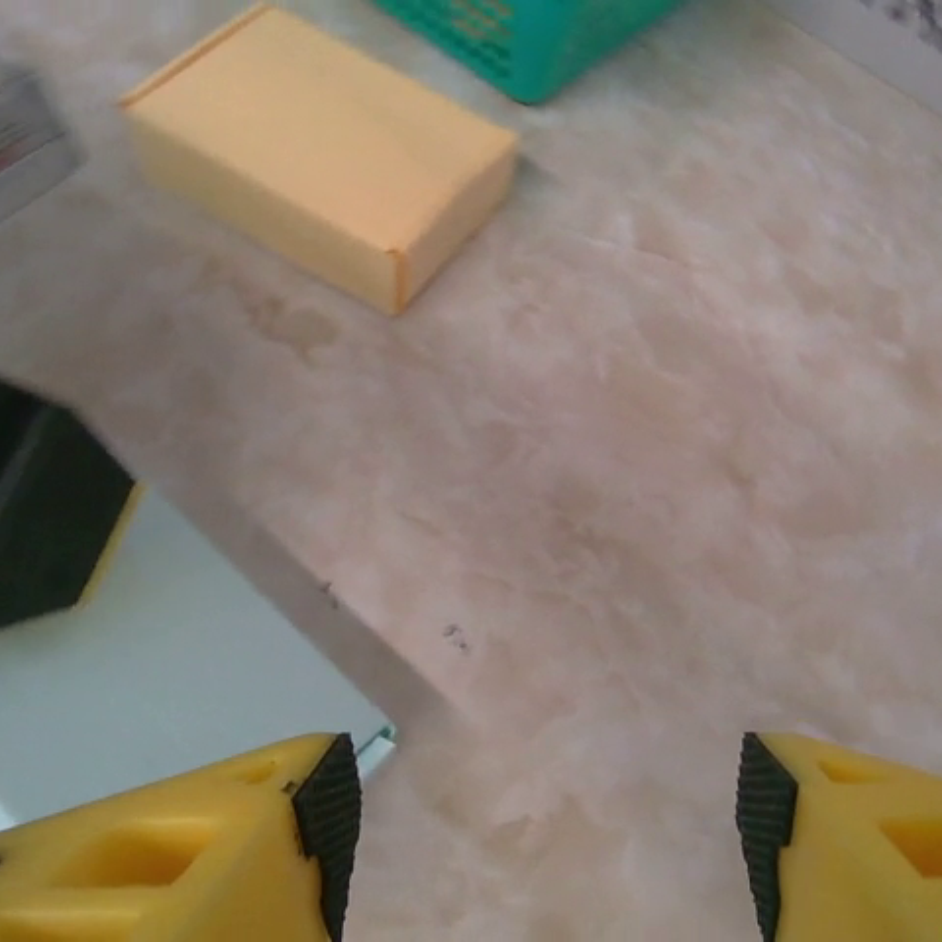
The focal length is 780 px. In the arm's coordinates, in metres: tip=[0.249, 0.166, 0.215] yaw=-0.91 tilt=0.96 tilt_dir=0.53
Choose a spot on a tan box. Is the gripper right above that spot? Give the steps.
Tan box: pixel (356, 171)
Where the gripper would land: (442, 851)
Error right in the image: about -0.059 m
Error up in the image: about 0.275 m
Image right, in the arm's axes = (cos(yaw), sin(yaw)) = (cos(-0.91), sin(-0.91)) = (0.614, -0.790)
Image up, in the arm's axes = (-sin(yaw), cos(yaw)) = (0.790, 0.614)
Move = error right * image right + error up * image up = -0.059 * (0.614, -0.790) + 0.275 * (0.790, 0.614) = (0.181, 0.215) m
Target = tip + move = (0.249, 0.166) + (0.181, 0.215) = (0.430, 0.381) m
Distance to move = sqrt(0.181^2 + 0.215^2) = 0.281 m
Lined up (within 0.02 m)? 0.281 >= 0.02, so no
